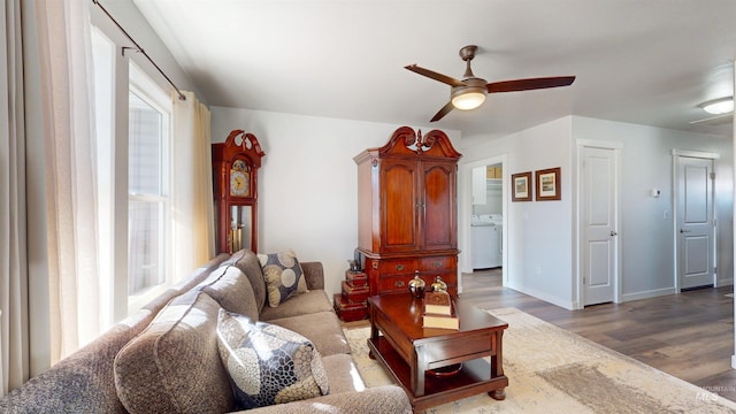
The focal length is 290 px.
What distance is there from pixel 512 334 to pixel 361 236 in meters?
1.85

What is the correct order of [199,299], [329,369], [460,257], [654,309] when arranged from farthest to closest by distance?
[460,257]
[654,309]
[329,369]
[199,299]

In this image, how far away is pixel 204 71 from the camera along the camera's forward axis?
7.86ft

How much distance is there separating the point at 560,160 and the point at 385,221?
7.71ft

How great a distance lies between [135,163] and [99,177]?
0.55m

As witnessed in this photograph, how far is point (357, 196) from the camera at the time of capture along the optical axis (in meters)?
3.70

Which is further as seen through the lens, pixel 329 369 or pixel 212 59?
pixel 212 59

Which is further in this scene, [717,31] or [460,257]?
[460,257]

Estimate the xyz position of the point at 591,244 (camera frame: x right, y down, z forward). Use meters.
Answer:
(2.77, 0.46, 3.57)

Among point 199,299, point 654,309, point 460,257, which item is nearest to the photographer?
point 199,299

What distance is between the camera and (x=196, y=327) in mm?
907

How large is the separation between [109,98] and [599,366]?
3.54 metres

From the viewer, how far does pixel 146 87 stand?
1835 millimetres

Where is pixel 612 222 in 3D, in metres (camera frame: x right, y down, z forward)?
(3.12, 0.20, 3.68)

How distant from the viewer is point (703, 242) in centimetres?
429

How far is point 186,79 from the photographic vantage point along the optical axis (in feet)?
7.92

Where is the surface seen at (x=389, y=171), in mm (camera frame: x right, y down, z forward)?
(232, -383, 3146)

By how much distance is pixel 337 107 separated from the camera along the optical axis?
3236 millimetres

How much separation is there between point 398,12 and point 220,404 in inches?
78.2

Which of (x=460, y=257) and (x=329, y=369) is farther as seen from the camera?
(x=460, y=257)

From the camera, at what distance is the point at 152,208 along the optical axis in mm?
2072

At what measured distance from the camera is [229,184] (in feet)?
9.35

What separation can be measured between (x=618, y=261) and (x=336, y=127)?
156 inches
